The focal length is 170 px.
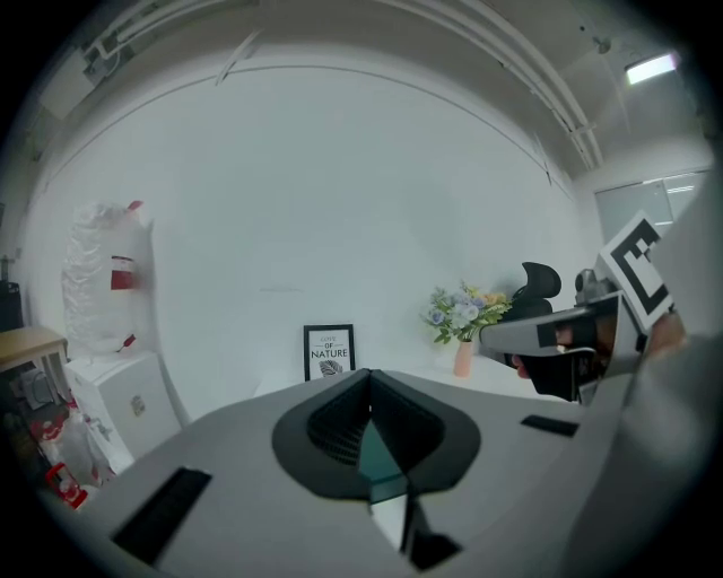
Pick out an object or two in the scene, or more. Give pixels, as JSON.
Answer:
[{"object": "green box", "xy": [379, 452]}]

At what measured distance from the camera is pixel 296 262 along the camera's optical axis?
0.488 m

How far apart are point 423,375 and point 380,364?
0.159 m

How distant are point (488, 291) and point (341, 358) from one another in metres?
0.688

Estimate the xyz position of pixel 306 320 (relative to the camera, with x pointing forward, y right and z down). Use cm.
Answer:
(49.6, -17.6, 9.9)

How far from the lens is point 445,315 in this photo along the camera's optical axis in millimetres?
478

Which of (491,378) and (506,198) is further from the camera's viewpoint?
(506,198)

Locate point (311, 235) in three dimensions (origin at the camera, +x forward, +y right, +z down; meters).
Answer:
(0.495, -0.163, -0.160)

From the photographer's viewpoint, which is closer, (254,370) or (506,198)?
(254,370)

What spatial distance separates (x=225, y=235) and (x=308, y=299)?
33.6 centimetres

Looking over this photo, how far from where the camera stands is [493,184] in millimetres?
687

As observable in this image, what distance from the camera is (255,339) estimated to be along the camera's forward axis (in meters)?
0.455

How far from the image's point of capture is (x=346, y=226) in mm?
520

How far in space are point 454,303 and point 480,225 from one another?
0.445m

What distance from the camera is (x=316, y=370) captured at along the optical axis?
45.8 cm

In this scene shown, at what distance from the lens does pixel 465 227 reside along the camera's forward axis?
0.635 meters

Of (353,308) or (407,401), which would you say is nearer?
(407,401)

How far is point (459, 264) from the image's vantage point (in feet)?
2.058
